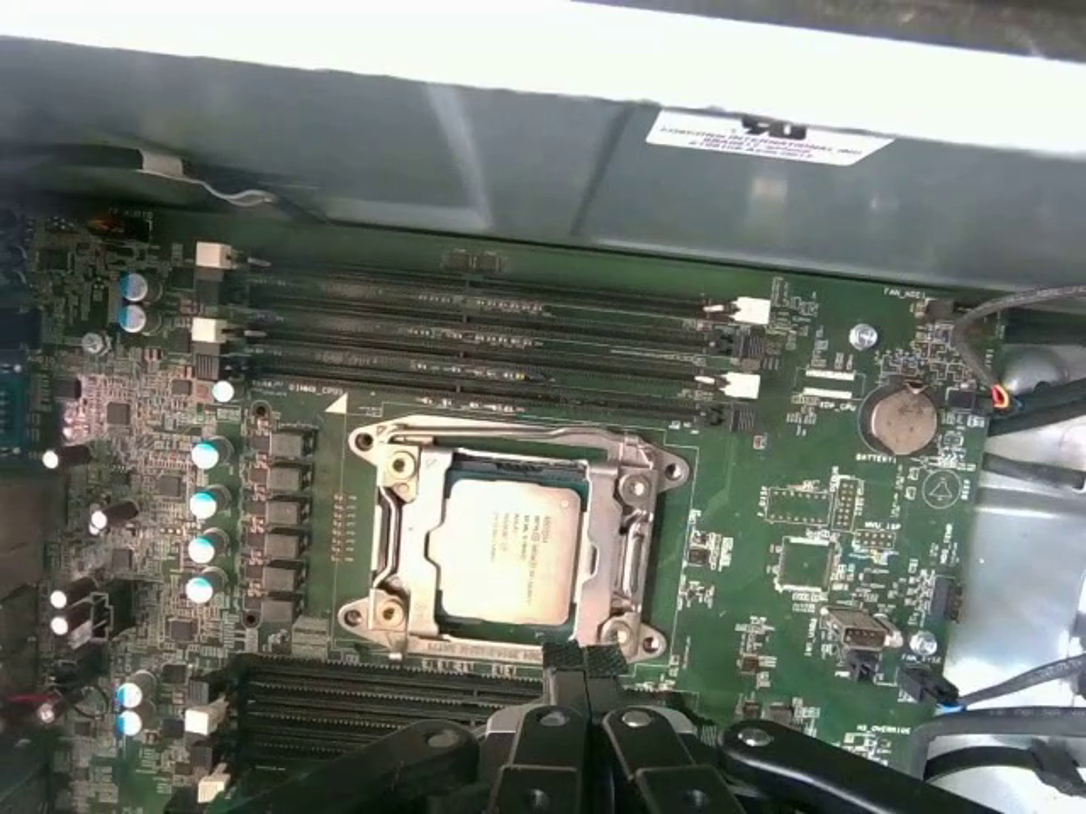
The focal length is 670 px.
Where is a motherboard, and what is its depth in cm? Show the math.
Pixel: (367, 465)
Edges: (65, 510), (971, 510)
Span in pixels = 971 - 65 = 906 px
True span: about 28.7 cm
Distance from the camera = focal length * true span / span in pixels = 670 * 28.7 / 906 = 21.2 cm
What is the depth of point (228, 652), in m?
0.215
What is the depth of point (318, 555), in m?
0.211
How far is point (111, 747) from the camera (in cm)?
21.8
